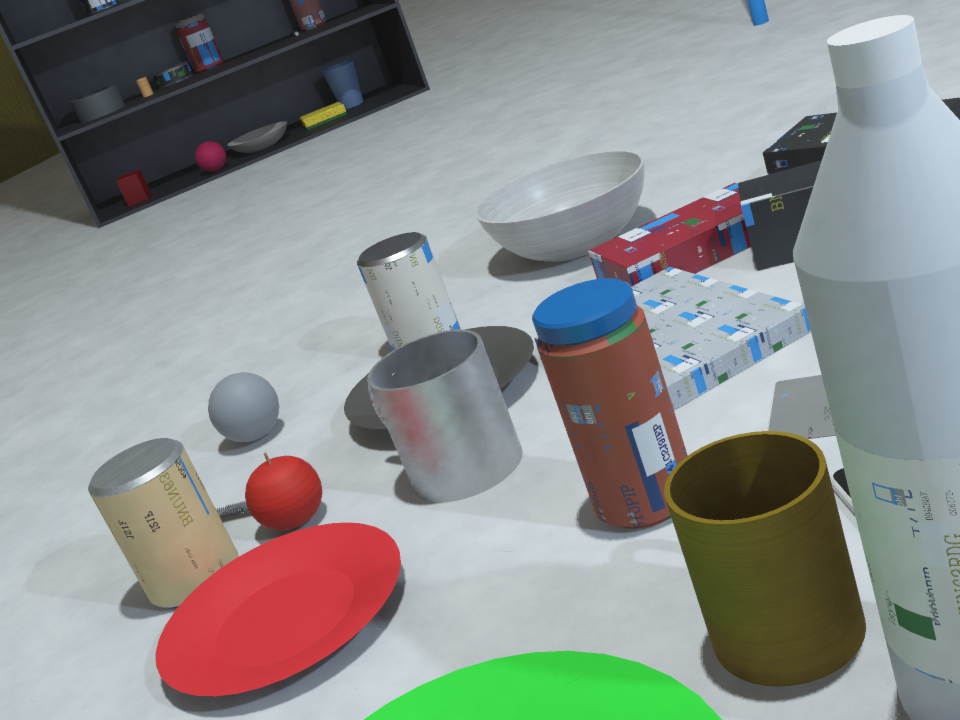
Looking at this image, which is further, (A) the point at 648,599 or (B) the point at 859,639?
(A) the point at 648,599

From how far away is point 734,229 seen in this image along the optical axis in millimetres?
1074

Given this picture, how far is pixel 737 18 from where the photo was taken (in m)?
2.101

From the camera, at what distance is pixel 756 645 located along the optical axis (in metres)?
0.555

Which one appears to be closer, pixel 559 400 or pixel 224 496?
pixel 559 400

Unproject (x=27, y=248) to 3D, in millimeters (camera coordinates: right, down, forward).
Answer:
(-1001, -247, 2467)

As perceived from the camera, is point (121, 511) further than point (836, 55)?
Yes

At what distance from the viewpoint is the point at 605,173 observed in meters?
1.299

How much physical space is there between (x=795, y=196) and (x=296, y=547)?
1.741 ft

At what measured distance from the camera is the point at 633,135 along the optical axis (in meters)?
1.603

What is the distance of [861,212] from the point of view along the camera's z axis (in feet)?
1.321

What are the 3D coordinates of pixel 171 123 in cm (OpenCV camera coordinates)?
(-73.3, -56.2, 264.9)

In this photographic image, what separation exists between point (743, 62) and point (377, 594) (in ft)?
4.288

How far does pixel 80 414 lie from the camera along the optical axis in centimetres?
131.7

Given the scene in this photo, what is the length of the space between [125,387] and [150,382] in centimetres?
3.8

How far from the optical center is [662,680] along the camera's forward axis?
568mm

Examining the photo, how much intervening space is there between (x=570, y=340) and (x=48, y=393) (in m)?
0.981
